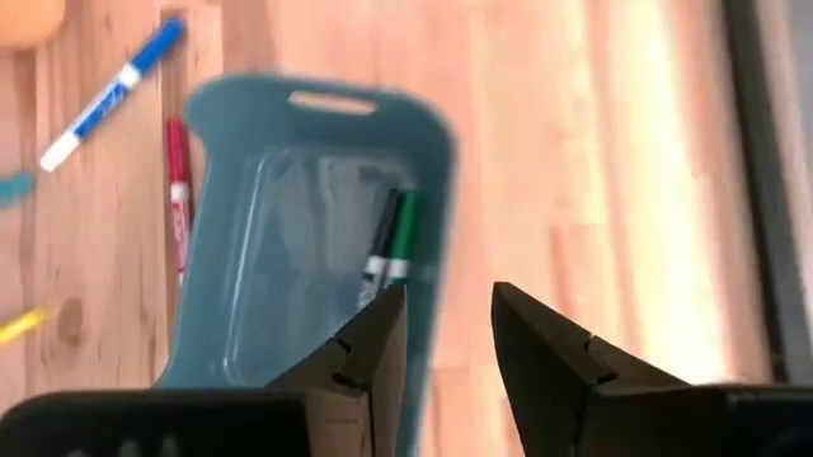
To be in line with the green marker at (399, 255), the fingertips should slide 21mm to the left.
Pointing the fingers straight at the teal bin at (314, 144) calls for a shift of 79mm to the left and 11mm up.
In the pointing direction, the distance still to close between the jaws and the teal bin is 187mm.
Along where the gripper points, the separation between its tips and the green marker at (399, 255) is 153mm.
